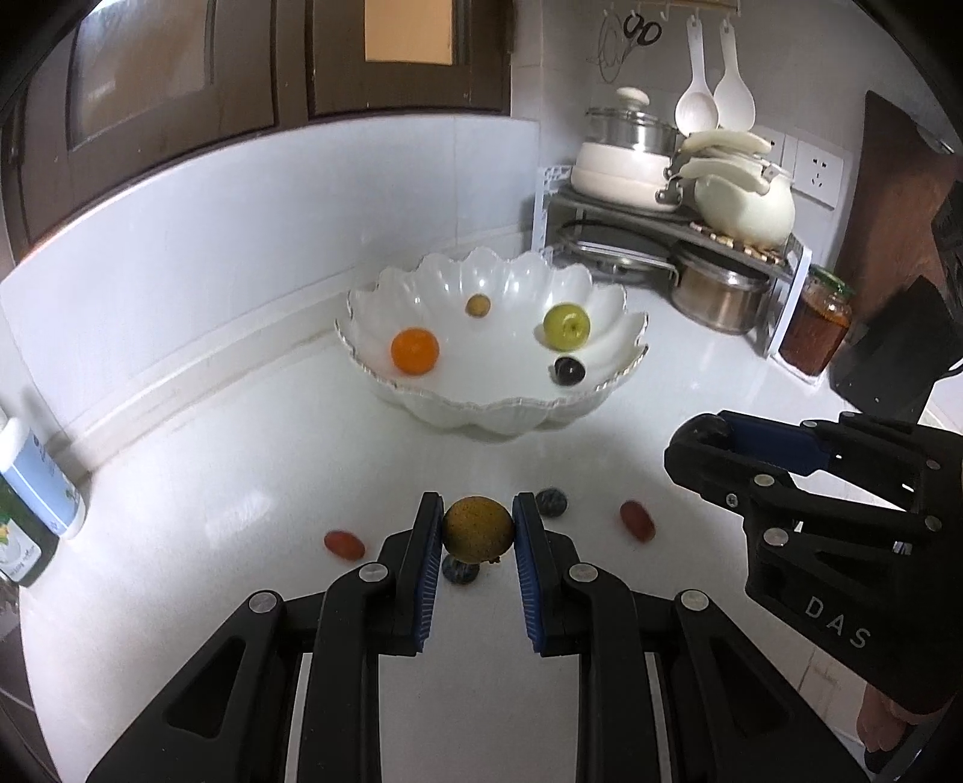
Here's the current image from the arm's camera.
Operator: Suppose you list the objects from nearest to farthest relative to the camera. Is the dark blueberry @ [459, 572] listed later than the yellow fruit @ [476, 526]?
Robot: Yes.
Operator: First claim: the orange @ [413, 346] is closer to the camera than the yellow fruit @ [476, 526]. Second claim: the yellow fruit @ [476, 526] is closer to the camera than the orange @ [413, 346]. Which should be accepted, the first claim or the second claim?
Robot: The second claim.
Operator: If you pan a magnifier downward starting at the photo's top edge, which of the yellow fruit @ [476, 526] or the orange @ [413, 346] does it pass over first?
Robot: The orange.
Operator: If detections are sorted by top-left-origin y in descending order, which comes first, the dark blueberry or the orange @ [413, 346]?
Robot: The dark blueberry.
